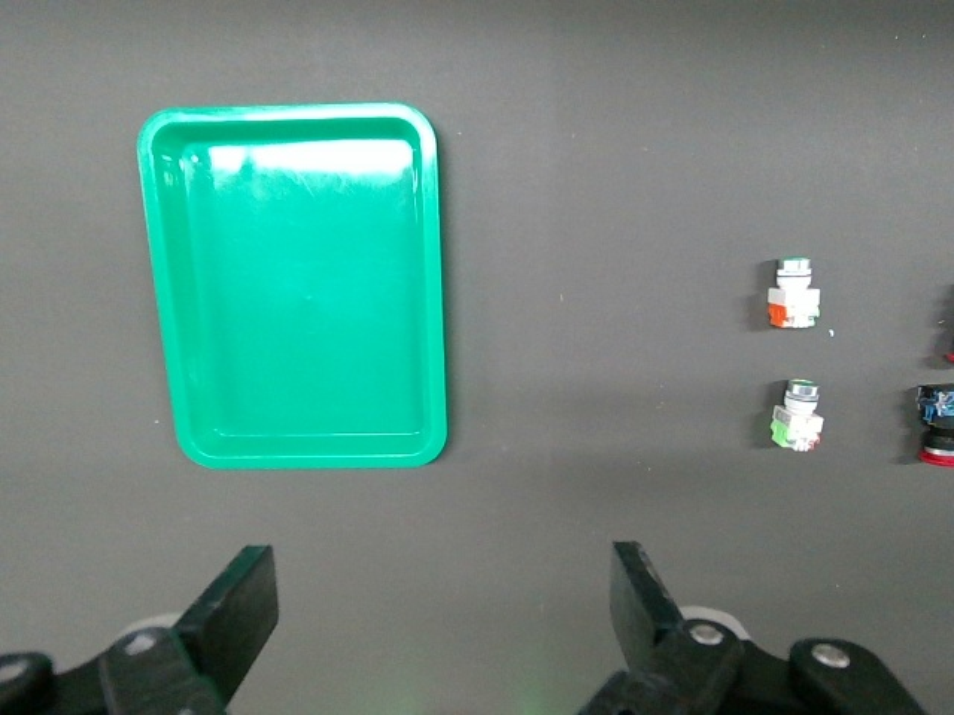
<question>Calculate the tool-frame translation, excluding approach, that aligns the gripper with the green tray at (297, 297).</question>
<answer>167 millimetres left / 92 millimetres up</answer>
<question>Tell me the distance between the camera and the green tray.</question>
<answer>approximately 554 millimetres</answer>
